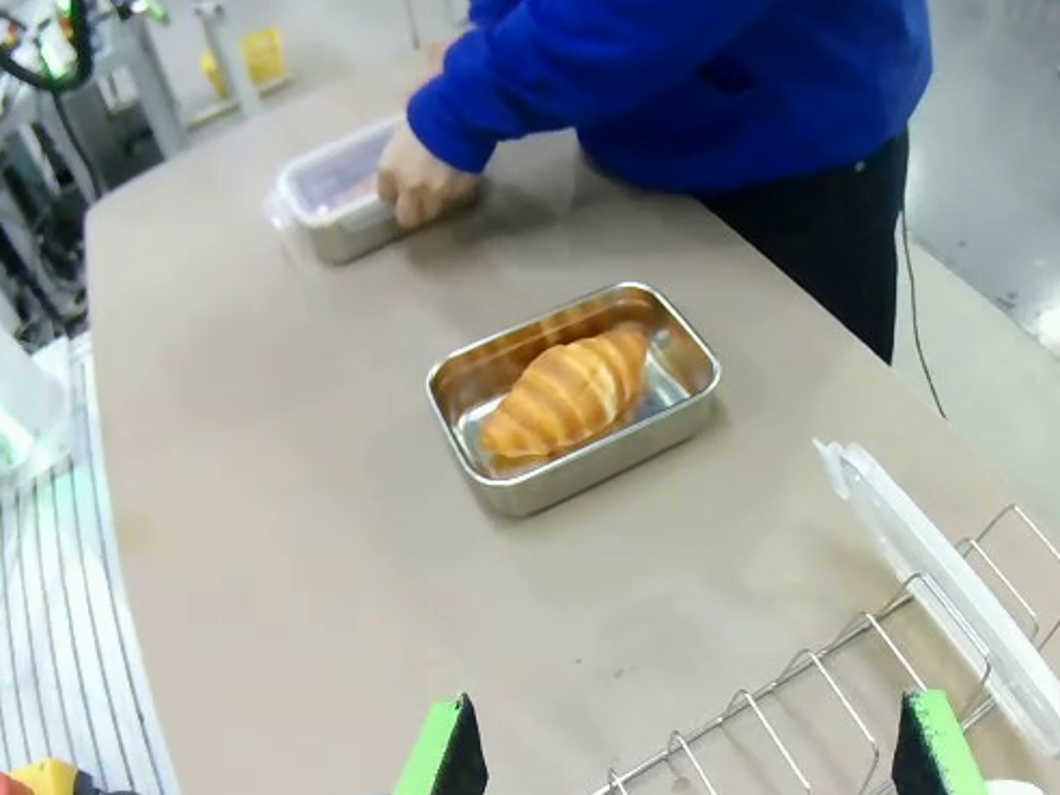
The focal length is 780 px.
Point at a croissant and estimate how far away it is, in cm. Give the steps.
Location: (580, 386)
Opposite edges: (480, 435), (643, 360)
Apparent size = √((643 - 480)² + (435 - 360)²) = 179 px
Actual size ≈ 13.0 cm
Distance from the camera = focal length × actual size / apparent size = 780 × 13.0 / 179 = 56.6 cm
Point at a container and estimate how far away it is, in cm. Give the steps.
Location: (466, 386)
Opposite edges: (456, 452), (696, 334)
Apparent size = √((696 - 456)² + (452 - 334)²) = 267 px
Actual size ≈ 19.2 cm
Distance from the camera = focal length × actual size / apparent size = 780 × 19.2 / 267 = 56.1 cm
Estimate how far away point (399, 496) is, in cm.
54.2
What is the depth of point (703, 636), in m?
0.473
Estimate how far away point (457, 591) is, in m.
0.498
